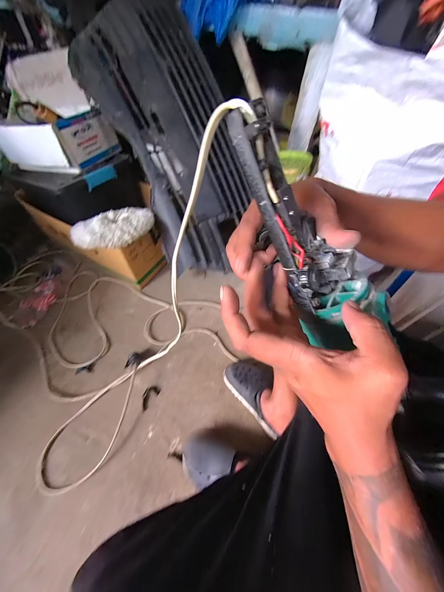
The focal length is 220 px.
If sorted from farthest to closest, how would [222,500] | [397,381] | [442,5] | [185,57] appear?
[185,57] → [442,5] → [222,500] → [397,381]

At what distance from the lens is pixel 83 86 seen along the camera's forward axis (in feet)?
2.29

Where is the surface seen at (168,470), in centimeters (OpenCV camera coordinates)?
(-13.2, 43.2, 55.5)

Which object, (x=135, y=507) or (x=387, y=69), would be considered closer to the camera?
(x=387, y=69)

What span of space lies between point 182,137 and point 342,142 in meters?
0.47

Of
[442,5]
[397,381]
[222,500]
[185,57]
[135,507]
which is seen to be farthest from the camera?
[185,57]

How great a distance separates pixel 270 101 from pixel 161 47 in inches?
20.71

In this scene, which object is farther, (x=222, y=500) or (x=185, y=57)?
(x=185, y=57)

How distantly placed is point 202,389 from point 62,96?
1.20m

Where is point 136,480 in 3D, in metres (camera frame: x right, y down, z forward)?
(-0.209, 0.450, 0.547)

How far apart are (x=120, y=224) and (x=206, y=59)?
0.61 meters

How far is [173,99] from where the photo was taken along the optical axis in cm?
69.0

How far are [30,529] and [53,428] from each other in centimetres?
19.3

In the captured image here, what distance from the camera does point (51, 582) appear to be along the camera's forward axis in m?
0.44

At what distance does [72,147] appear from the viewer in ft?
2.22

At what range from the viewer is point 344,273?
0.21 meters

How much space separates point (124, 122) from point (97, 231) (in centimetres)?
34.0

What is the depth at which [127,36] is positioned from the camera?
2.095 feet

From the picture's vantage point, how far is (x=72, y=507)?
1.679 feet

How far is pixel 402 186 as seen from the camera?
456 mm

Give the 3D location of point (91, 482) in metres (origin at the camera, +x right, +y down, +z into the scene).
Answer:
(-0.317, 0.451, 0.542)

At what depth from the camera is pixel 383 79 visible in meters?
0.37

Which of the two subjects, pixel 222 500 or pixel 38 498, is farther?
pixel 38 498
